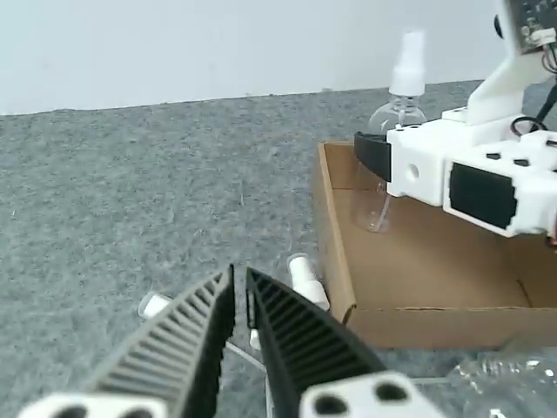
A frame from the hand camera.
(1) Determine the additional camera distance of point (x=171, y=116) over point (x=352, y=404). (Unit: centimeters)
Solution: 37.3 centimetres
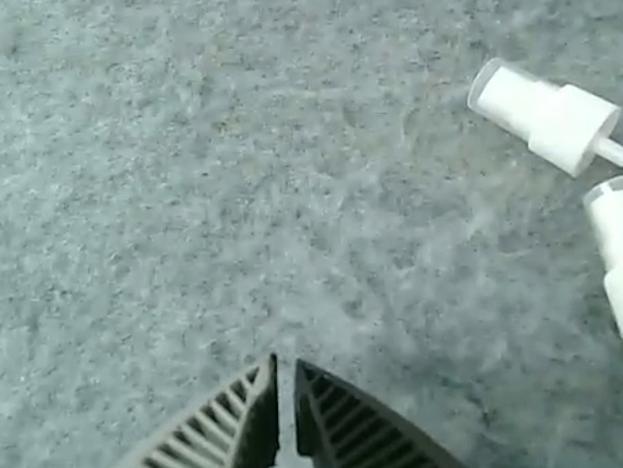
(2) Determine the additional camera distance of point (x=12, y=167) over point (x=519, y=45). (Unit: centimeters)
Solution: 3.5 centimetres
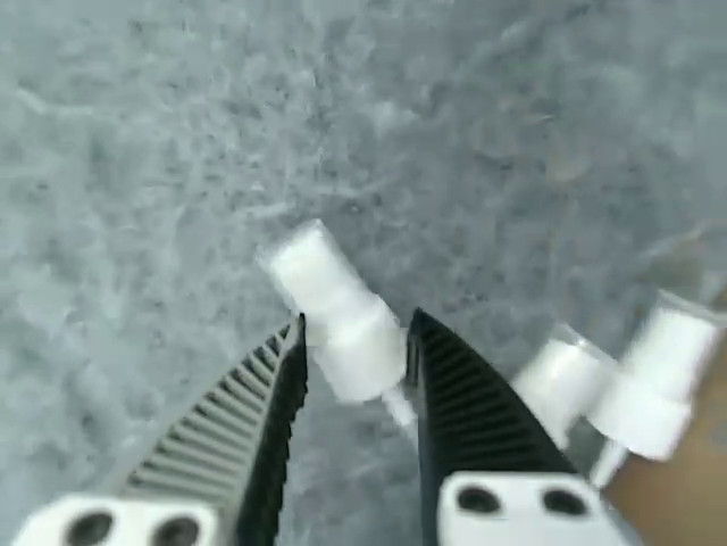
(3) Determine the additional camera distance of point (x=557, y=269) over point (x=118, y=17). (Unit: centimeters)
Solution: 2.1 centimetres
